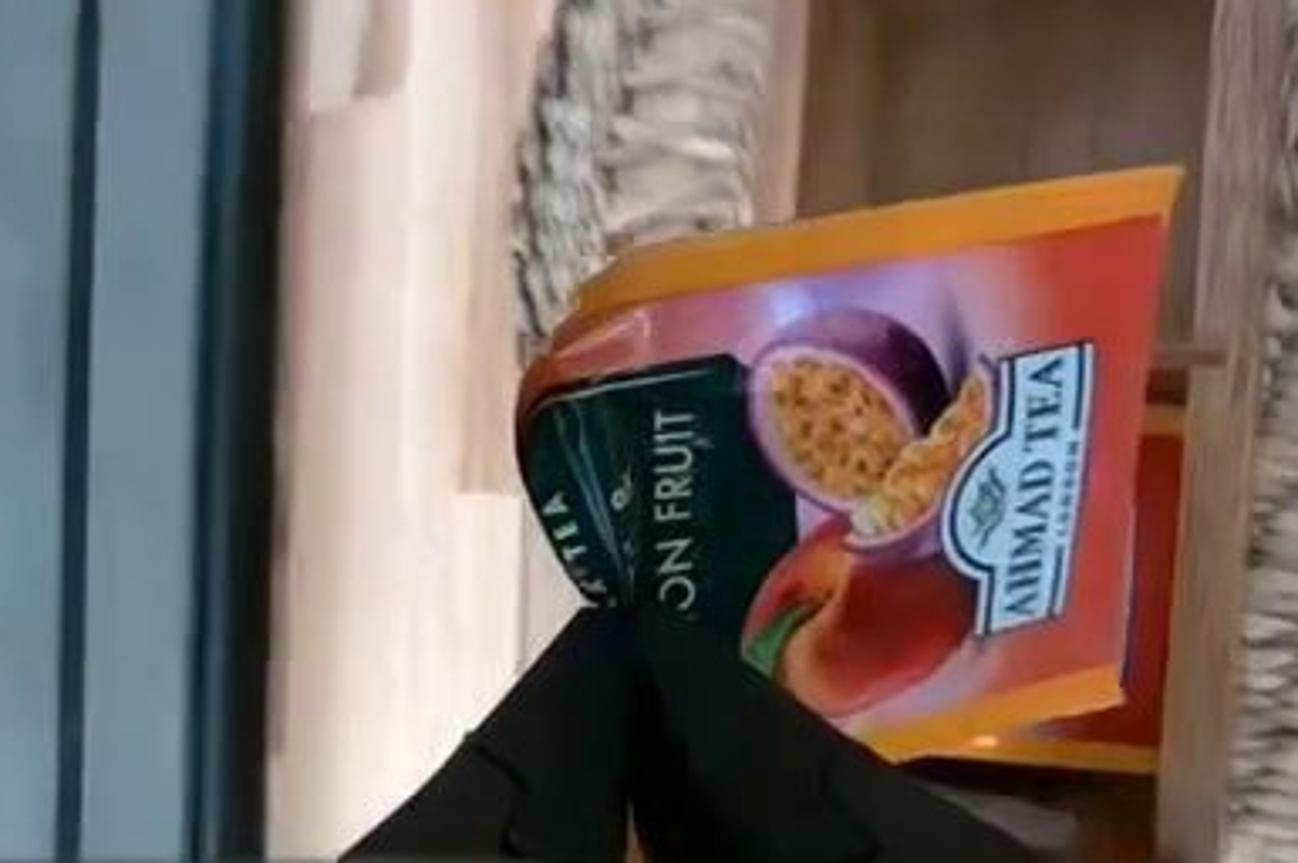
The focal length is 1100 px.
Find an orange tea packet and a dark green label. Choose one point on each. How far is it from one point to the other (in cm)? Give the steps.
Orange tea packet: at (837, 392), depth ≈ 10.4 cm
Dark green label: at (665, 507), depth ≈ 10.3 cm
Gap across the image ≈ 2.0 cm
Depth gap = 10.4 - 10.3 = 0.1 cm
Straight-line distance = √(gap across the image² + depth gap²) = √(2.0² + 0.1²) = 2.0 cm
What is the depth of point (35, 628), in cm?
188.0
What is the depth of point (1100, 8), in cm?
20.1
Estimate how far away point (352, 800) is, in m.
0.324
